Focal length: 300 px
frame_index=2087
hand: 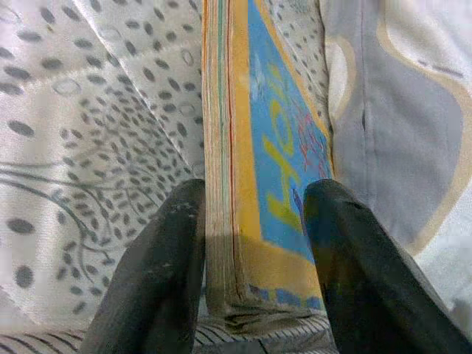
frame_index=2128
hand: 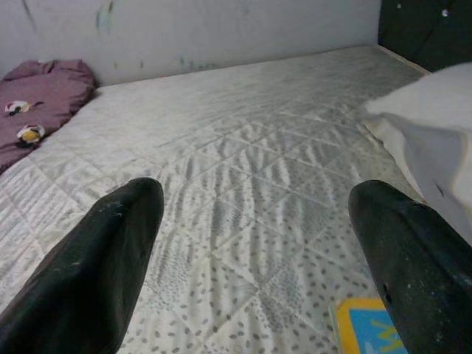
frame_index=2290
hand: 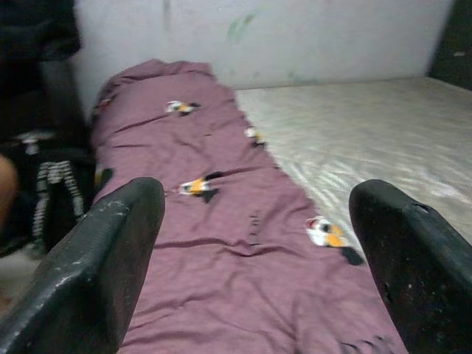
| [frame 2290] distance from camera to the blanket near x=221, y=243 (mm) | 567 |
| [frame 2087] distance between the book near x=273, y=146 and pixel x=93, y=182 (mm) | 78 |
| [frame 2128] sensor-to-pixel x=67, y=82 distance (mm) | 1204 |
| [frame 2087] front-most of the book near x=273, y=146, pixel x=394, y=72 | book near x=273, y=146 |
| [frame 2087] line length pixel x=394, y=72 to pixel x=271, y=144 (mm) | 173 |
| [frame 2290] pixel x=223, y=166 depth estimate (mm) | 789 |
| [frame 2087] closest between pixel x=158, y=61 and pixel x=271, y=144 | pixel x=271, y=144 |
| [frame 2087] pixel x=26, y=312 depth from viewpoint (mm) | 100 |
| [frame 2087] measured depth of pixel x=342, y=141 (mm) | 254 |
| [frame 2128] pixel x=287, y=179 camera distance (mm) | 579 |
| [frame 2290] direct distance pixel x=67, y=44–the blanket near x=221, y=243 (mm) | 753 |
